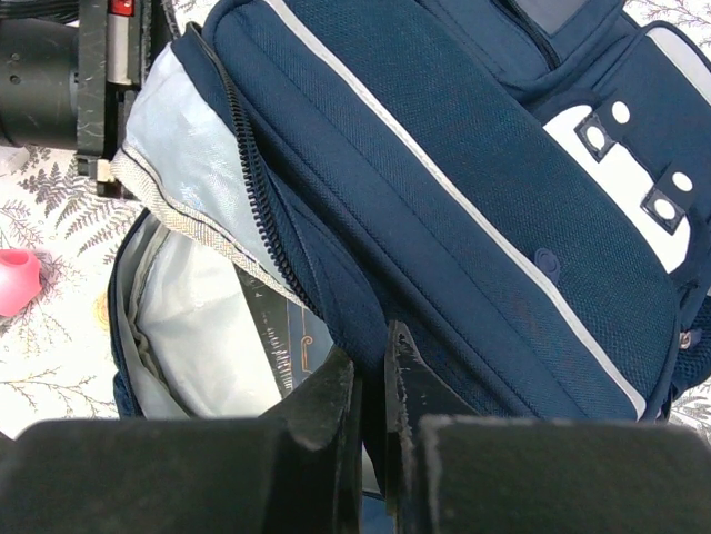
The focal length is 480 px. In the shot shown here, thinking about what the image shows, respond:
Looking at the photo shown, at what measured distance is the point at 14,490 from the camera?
0.032 m

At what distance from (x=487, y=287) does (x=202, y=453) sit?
0.149m

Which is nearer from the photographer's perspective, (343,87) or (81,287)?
(343,87)

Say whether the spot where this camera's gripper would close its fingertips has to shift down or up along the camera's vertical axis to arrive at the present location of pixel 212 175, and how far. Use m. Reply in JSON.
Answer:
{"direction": "up", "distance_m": 0.044}

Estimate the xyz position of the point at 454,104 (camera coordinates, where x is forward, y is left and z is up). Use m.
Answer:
(0.198, -0.041, 0.068)

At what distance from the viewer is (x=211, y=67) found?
0.450 feet

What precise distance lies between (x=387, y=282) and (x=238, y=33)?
99 mm

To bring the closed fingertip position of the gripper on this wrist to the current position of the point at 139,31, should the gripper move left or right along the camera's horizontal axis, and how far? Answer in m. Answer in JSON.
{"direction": "left", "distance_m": 0.101}

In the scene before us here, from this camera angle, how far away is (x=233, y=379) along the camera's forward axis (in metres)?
0.343

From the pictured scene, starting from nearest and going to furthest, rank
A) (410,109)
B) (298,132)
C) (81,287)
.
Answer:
(298,132), (410,109), (81,287)

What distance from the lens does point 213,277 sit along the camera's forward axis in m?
0.350

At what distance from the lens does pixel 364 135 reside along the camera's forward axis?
17.2 cm

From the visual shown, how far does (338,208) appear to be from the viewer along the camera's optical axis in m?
0.160

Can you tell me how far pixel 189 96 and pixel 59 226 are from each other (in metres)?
0.315

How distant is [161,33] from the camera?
229 millimetres

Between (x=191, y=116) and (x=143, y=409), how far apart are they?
8.63 inches

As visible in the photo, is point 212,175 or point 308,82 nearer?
point 212,175

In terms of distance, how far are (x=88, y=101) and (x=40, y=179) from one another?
23.9 cm

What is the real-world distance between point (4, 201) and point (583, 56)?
436 millimetres

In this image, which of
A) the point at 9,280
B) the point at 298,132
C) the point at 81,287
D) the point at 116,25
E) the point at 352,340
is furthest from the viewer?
the point at 81,287

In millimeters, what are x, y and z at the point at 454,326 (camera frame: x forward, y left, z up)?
(162, -34, -20)

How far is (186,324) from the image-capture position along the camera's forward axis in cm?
34.1

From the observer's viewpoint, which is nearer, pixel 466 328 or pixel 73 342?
pixel 466 328

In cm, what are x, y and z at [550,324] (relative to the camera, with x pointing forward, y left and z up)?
(17.7, -7.4, -2.2)

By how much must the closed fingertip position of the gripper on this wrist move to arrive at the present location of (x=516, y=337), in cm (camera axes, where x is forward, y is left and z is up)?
(2.0, -5.1, -0.5)

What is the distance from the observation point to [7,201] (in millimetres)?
395

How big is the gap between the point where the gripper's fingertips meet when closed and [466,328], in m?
0.035
